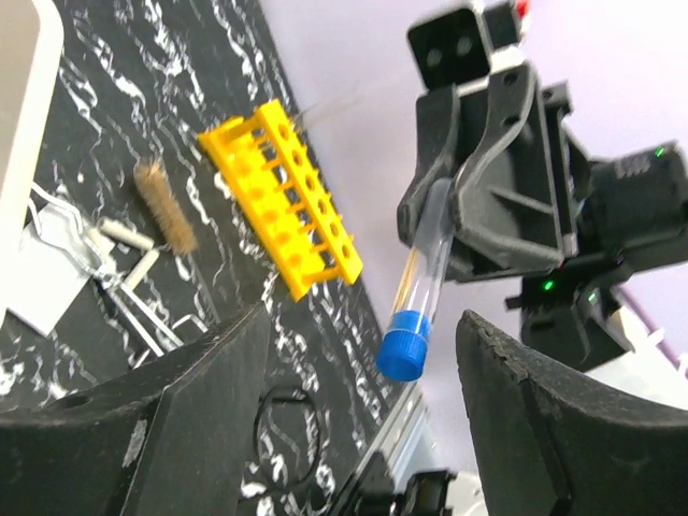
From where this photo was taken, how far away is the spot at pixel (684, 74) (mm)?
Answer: Approximately 565 mm
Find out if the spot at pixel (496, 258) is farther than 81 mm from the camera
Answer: Yes
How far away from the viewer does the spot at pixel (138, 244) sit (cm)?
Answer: Approximately 43 cm
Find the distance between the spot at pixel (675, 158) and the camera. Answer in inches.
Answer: Approximately 10 in
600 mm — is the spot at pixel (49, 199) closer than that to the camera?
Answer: Yes
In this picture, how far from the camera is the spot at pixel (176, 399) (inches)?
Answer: Approximately 3 in
